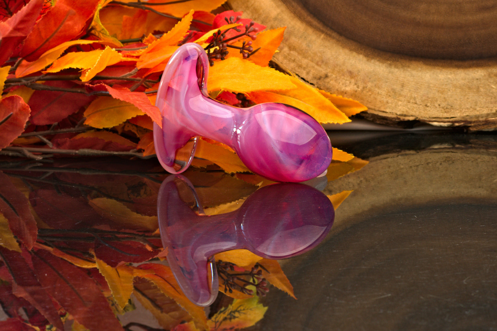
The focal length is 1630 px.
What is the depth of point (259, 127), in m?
0.87
